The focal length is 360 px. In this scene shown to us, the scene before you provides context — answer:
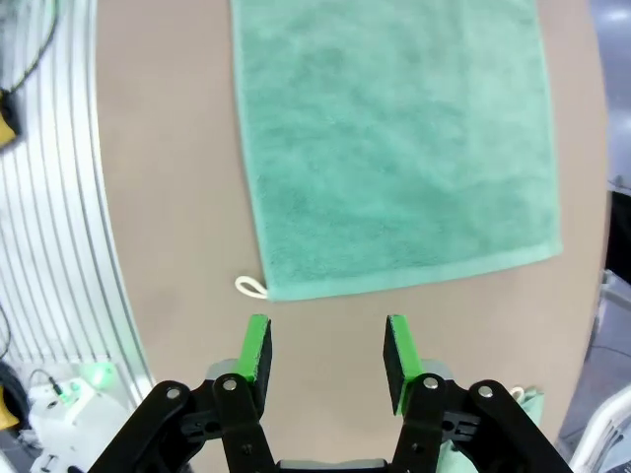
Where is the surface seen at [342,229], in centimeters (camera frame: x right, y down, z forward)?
(2.4, -1.4, 33.0)

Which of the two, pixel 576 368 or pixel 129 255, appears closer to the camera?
pixel 129 255

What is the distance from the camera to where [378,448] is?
409mm

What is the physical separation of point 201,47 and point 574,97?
0.42 m

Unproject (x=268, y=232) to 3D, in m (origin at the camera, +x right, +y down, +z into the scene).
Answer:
(-0.044, -0.011, 0.323)

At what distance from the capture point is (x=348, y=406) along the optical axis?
384 mm

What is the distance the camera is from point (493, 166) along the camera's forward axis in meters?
0.33

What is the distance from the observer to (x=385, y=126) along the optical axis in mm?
312

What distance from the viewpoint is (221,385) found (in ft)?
0.34

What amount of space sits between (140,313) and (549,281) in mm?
472

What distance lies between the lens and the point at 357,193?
1.063ft

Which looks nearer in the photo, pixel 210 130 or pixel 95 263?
pixel 210 130

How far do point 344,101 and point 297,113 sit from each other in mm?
44

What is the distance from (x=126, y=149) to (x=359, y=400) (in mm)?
360

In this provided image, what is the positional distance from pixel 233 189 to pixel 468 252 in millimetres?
244

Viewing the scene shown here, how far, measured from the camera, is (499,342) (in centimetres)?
39.1

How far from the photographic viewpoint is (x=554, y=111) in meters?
0.33

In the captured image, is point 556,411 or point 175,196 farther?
point 556,411

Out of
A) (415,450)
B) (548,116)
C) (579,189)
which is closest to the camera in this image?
(415,450)

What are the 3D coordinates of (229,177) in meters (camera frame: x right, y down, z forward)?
(-0.078, -0.059, 0.307)

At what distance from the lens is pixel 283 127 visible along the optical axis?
0.30 m

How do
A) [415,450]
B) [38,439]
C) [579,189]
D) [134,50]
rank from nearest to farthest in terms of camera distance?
[415,450] → [134,50] → [579,189] → [38,439]

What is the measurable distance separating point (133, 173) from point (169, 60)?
0.11m
